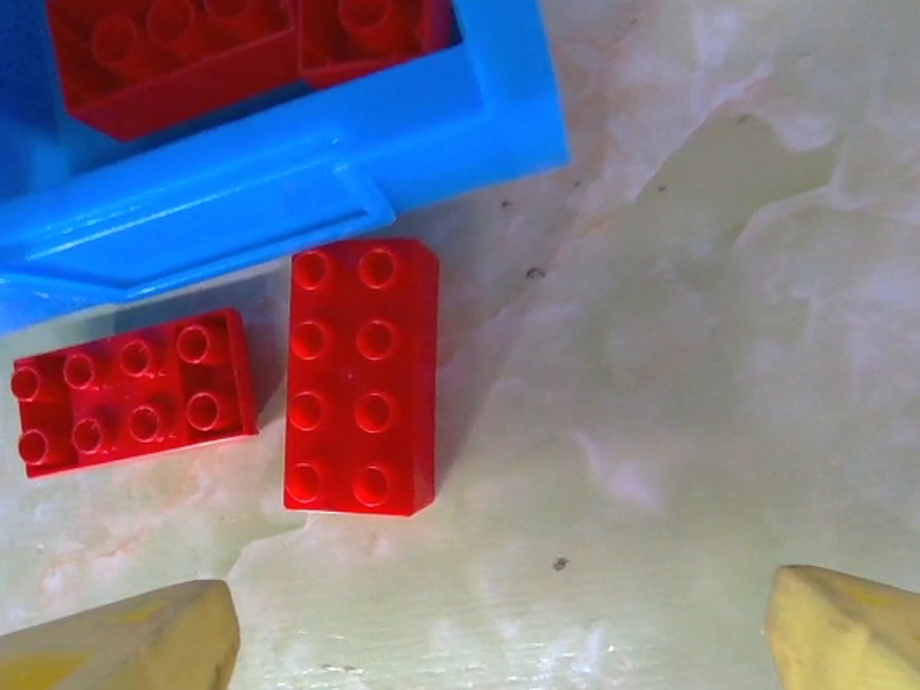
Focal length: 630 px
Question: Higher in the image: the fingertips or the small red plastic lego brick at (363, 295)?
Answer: the small red plastic lego brick at (363, 295)

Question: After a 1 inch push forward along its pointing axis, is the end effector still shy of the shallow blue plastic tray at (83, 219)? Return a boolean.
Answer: true

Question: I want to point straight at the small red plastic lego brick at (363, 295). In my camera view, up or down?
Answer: up

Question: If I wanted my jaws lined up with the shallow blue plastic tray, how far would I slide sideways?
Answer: 3.1 inches to the left

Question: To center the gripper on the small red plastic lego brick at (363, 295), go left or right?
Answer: left

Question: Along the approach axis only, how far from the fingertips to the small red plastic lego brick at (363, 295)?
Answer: about 2.7 inches

